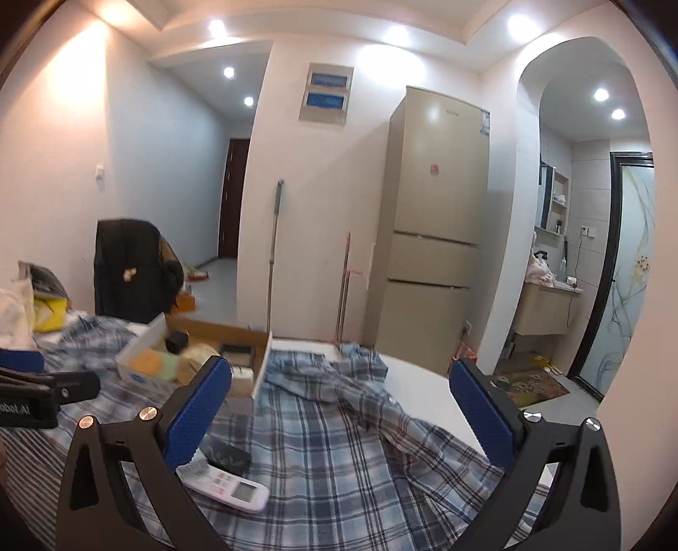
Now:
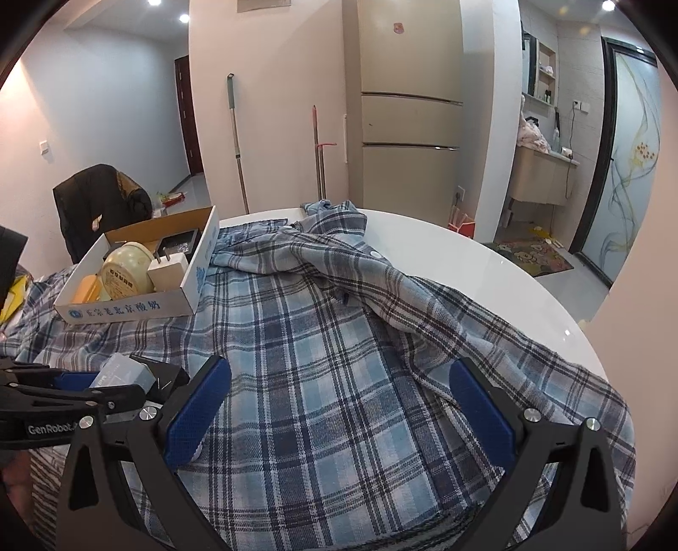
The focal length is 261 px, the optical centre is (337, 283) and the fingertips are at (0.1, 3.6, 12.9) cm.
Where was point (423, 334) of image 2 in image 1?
[418, 455]
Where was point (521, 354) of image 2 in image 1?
[483, 471]
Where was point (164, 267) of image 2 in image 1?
[240, 378]
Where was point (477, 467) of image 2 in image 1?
[443, 533]
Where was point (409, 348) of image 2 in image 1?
[407, 463]
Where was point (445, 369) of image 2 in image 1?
[429, 476]
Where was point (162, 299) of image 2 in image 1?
[233, 401]
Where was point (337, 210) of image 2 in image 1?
[368, 360]
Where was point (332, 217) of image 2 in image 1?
[364, 366]
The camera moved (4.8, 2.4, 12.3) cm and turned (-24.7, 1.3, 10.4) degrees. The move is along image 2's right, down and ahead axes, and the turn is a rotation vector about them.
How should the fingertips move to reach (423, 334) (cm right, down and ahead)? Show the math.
Same point in image 1: (418, 455)
Lens distortion: too large to triangulate
Depth ~ 18.0 cm
Right of the camera ~ 6.2 cm
Down from the camera ~ 3.7 cm
Offset = (right, down, depth) - fingertips = (6.2, 3.7, 18.0) - (0.1, 3.6, 12.9) = (6.1, 0.1, 5.1) cm
Would the fingertips close on that exact spot? no
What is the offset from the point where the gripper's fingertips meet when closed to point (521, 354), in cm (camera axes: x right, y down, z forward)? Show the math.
Same point in image 1: (483, 471)
Lens distortion: too large to triangulate
Depth ~ 18.3 cm
Right of the camera ~ 16.2 cm
Down from the camera ~ 6.3 cm
Offset = (right, down, depth) - fingertips = (16.2, 6.3, 18.3) - (0.1, 3.6, 12.9) = (16.1, 2.7, 5.4) cm
Would the fingertips close on that exact spot? no
